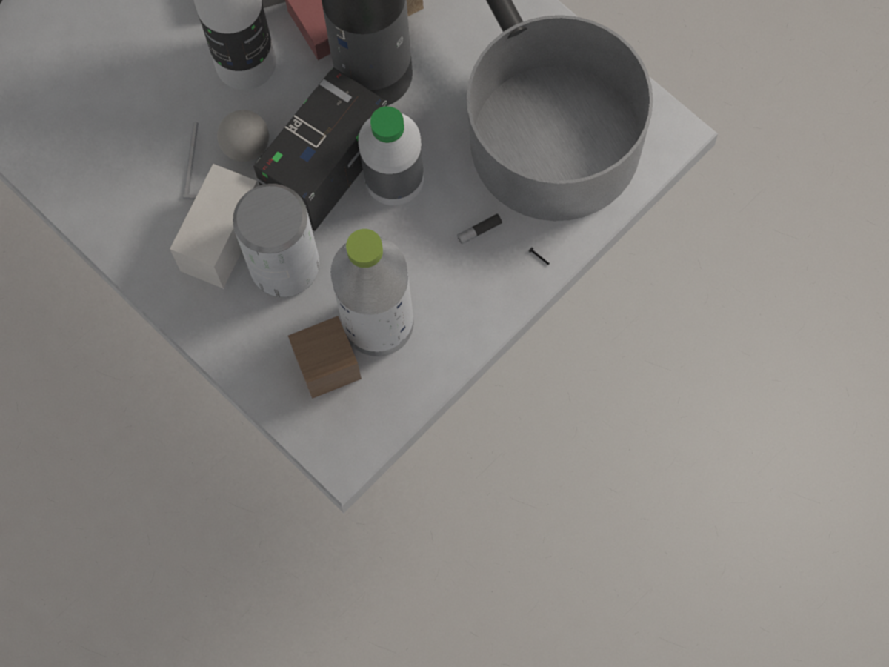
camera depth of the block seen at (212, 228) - 158 cm
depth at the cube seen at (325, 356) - 155 cm
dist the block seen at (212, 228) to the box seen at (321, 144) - 13 cm
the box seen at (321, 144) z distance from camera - 159 cm
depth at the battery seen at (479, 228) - 163 cm
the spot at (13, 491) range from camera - 237 cm
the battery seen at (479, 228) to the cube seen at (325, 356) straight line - 20 cm
